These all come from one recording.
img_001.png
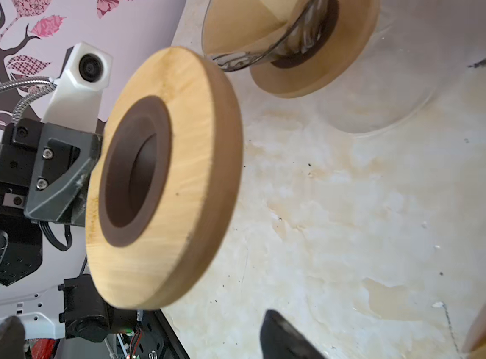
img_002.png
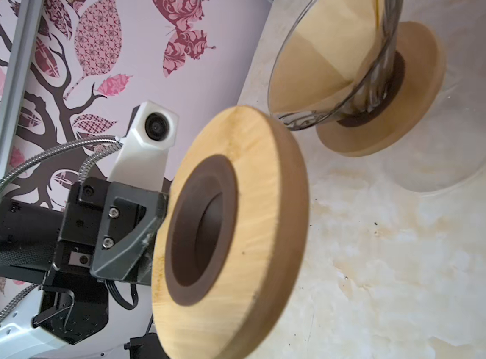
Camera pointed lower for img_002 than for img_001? No.
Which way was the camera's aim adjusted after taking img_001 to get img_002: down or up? Up.
